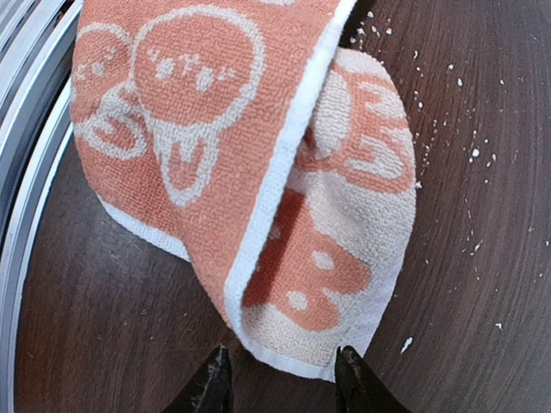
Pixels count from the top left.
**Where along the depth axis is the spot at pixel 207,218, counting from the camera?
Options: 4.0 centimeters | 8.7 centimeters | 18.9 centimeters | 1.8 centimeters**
8.7 centimeters

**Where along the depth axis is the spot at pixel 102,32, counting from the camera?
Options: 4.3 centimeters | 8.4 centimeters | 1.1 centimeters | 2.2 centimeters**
8.4 centimeters

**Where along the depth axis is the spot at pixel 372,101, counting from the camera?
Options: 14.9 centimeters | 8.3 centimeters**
8.3 centimeters

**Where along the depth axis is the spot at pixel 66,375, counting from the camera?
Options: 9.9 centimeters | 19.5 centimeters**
9.9 centimeters

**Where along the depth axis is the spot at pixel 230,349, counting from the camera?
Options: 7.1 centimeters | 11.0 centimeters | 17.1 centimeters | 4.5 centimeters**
11.0 centimeters

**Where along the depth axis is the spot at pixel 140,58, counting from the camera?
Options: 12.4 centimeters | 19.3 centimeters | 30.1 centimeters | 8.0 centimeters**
8.0 centimeters

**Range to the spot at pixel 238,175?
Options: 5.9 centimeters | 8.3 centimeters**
8.3 centimeters

